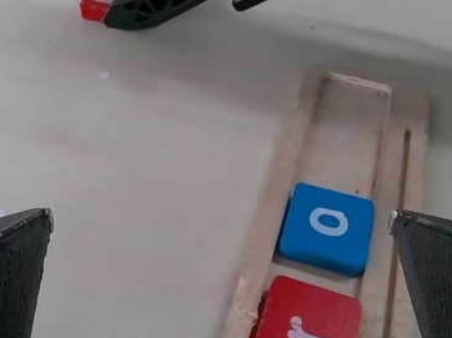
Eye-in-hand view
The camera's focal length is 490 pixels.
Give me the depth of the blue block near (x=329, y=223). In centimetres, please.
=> That's 18.5 centimetres.
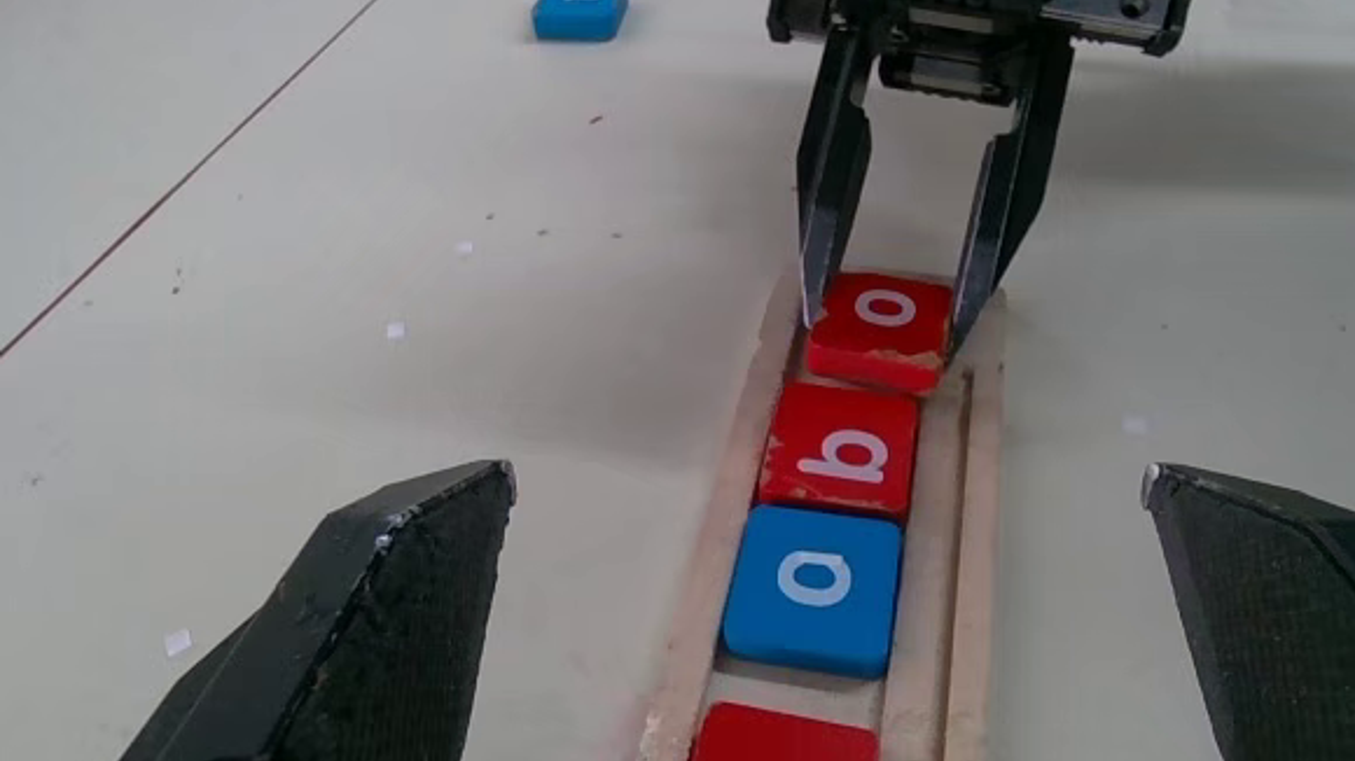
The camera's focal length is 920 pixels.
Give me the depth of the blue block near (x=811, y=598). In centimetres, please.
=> That's 17.7 centimetres.
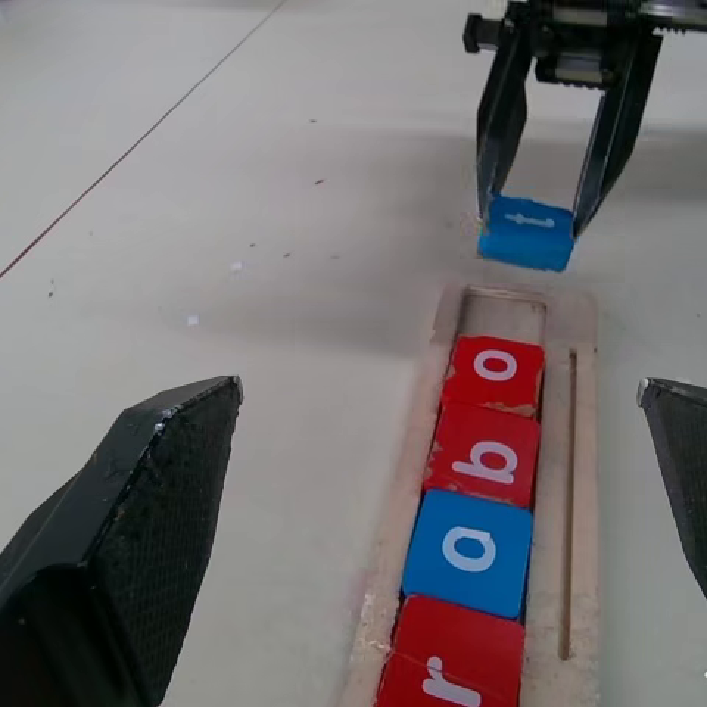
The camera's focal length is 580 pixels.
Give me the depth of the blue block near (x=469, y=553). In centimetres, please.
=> That's 15.7 centimetres.
